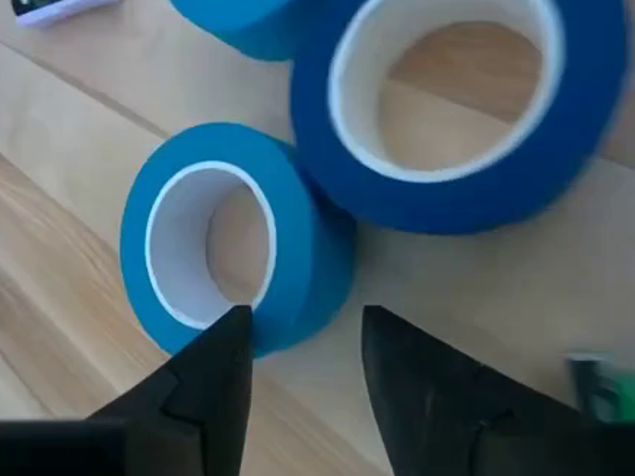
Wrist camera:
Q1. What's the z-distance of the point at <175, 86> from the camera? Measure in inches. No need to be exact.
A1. The camera is 6 in from the point at <175, 86>.

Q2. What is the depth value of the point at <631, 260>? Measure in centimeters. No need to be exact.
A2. Roughly 10 cm.

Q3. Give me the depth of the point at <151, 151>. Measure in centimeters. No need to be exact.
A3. It's roughly 16 cm from the lens.

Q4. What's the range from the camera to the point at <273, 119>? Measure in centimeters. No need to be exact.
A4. Somewhere near 14 cm.

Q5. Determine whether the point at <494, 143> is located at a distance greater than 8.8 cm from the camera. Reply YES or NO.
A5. YES

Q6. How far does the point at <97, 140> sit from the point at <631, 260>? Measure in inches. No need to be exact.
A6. ~7 in

